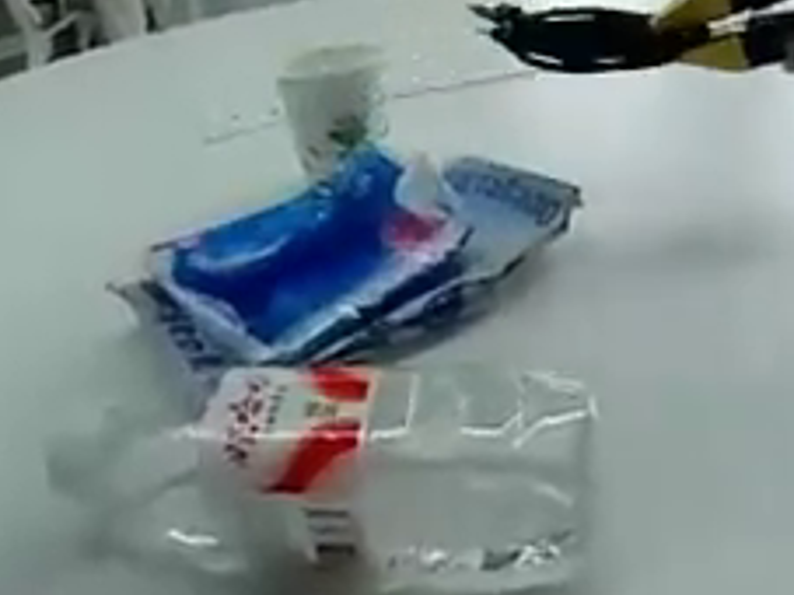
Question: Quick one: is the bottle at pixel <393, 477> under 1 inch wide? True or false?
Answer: False.

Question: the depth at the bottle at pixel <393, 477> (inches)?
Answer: Depth: 7.6 inches.

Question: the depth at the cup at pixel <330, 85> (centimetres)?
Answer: Depth: 38.6 centimetres.

